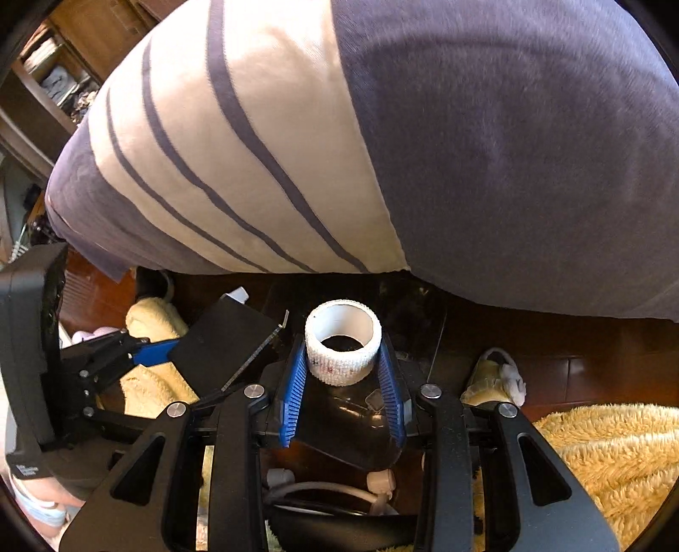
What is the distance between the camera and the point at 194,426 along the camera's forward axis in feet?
0.210

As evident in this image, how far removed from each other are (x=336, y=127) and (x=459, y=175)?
0.047m

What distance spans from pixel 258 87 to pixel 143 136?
8.4 centimetres

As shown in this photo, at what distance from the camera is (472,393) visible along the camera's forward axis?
1.078 ft

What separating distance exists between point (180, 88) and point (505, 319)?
508mm

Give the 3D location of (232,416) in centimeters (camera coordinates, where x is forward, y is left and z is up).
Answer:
(6.6, 3.2, -4.1)

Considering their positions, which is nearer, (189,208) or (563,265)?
(563,265)

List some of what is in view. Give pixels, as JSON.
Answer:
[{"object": "fluffy yellow rug", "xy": [594, 450]}]

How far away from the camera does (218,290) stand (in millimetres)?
592

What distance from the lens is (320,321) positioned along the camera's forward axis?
12.1cm

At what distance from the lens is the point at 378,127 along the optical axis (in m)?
0.074

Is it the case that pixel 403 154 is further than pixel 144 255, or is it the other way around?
pixel 144 255

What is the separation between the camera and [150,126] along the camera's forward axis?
91 millimetres

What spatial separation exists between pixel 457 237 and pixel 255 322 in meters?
0.135

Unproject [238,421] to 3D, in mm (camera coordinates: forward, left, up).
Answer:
(64, 29, -41)

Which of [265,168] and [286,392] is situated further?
[265,168]

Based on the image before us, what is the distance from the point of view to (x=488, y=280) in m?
0.165

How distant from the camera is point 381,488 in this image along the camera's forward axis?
33.2cm
